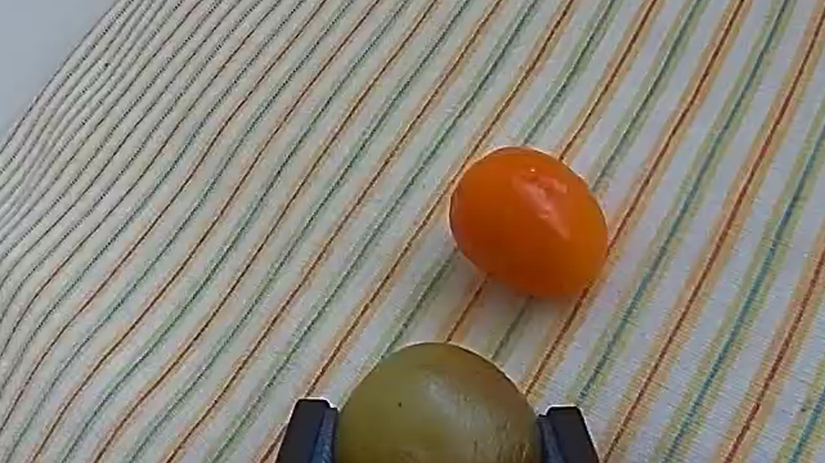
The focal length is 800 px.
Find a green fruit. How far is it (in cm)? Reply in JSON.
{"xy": [439, 441], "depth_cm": 10.4}
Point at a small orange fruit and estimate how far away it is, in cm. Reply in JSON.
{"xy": [529, 223], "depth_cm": 11.6}
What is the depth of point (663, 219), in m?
0.124
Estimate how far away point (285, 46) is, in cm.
18.9
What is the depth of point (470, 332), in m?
0.128
